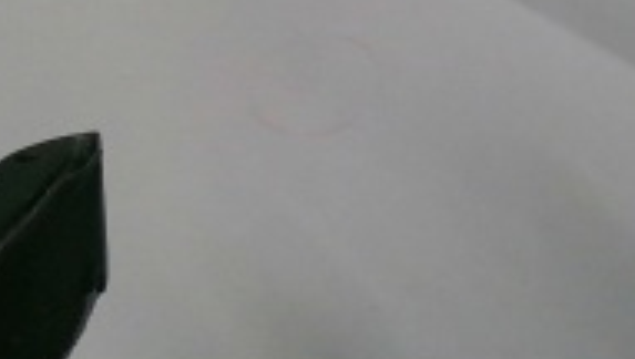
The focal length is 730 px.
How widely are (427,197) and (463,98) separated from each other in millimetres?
34

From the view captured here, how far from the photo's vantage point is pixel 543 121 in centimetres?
18.8

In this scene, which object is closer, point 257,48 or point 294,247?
point 294,247

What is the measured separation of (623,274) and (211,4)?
0.149 m

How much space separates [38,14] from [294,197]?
4.99 inches

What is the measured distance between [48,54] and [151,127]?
0.181ft

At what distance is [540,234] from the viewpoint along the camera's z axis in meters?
0.170

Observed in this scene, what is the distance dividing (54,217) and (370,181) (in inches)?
4.58

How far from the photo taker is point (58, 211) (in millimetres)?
79

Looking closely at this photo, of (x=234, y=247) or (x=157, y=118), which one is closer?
(x=234, y=247)

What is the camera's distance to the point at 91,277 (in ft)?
0.293

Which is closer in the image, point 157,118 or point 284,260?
point 284,260

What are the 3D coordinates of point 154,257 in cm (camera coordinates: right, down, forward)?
(-4.1, 1.9, 18.4)

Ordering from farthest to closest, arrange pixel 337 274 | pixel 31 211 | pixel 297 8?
1. pixel 297 8
2. pixel 337 274
3. pixel 31 211

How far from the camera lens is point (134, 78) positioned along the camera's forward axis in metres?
0.222

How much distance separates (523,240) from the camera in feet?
0.558

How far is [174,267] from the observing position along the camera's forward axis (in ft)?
0.597

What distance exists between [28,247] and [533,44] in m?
0.166

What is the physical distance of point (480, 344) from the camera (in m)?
0.158

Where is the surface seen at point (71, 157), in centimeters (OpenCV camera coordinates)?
(-2.9, -0.3, 8.5)

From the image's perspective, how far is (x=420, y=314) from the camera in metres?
0.164

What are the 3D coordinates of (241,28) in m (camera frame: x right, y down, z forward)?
(-0.024, -0.048, 0.228)

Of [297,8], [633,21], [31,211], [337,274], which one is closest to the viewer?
[31,211]
